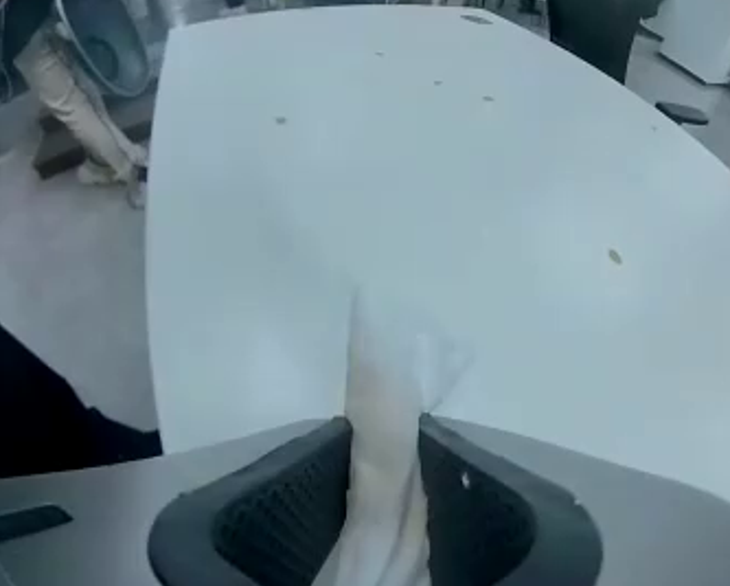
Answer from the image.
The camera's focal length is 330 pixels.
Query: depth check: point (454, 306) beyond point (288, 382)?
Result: Yes
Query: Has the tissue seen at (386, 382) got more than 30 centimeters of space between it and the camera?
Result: No
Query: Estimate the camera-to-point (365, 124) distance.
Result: Approximately 23.7 centimeters
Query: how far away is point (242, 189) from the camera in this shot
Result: Approximately 19.3 centimeters
